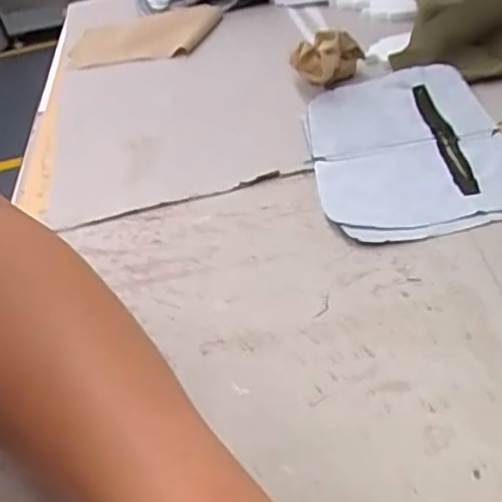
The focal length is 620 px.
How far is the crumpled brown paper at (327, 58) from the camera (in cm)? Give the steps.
Endpoints: (302, 78), (348, 32)
Real size: about 5.8 cm
Apparent size = sqrt((348 - 302)^2 + (78 - 32)^2) = 65 px
Distance from the camera = focal length * real size / apparent size = 620 * 5.8 / 65 = 55.3 cm
